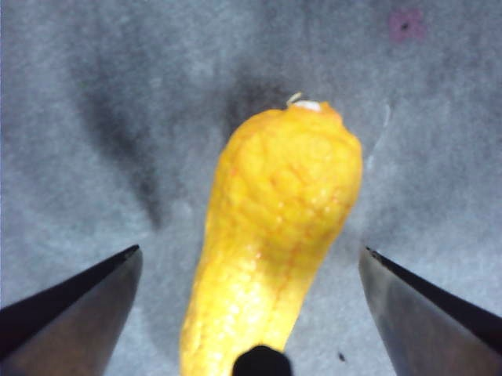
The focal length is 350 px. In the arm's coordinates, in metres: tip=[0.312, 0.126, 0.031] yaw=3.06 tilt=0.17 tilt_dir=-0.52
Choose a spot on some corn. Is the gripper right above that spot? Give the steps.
Corn: pixel (274, 236)
Where the gripper would land: (260, 271)
Offset right in the image ~ 0.006 m
Offset up in the image ~ 0.023 m
Image right, in the arm's axes = (cos(yaw), sin(yaw)) = (cos(3.06), sin(3.06)) = (-0.997, 0.082)
Image up, in the arm's axes = (-sin(yaw), cos(yaw)) = (-0.082, -0.997)
Move = offset right * image right + offset up * image up = 0.006 * (-0.997, 0.082) + 0.023 * (-0.082, -0.997) = (-0.008, -0.022) m
Target = tip + move = (0.312, 0.126) + (-0.008, -0.022) = (0.304, 0.104) m
Length of the move = sqrt((-0.008)**2 + (-0.022)**2) = 0.023 m
Lined up (within 0.02 m)? 0.023 >= 0.02, so no
